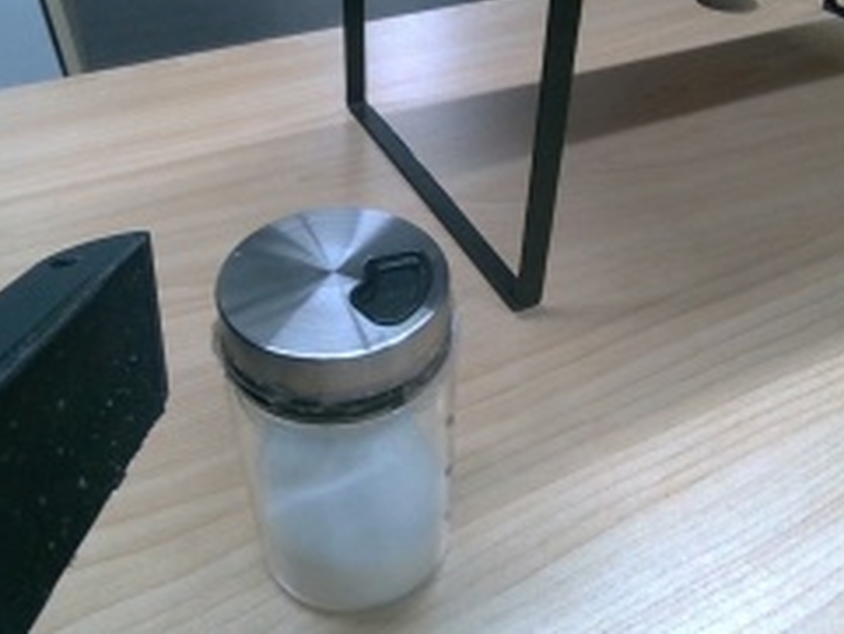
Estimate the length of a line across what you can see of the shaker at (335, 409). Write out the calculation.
Physical size ≈ 6.2 cm
Opposite edges: (236, 409), (450, 409)
Apparent size = 450 - 236 = 214 px
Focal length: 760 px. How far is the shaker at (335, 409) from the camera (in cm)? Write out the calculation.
Depth = focal length * physical size / apparent size = 760 * 6.2 / 214 = 22.0 cm
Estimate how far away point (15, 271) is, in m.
0.39
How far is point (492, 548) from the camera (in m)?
0.27
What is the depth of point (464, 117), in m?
0.54
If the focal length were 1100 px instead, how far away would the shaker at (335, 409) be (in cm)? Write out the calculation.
Depth = focal length * physical size / apparent size = 1100 * 6.2 / 214 = 31.9 cm
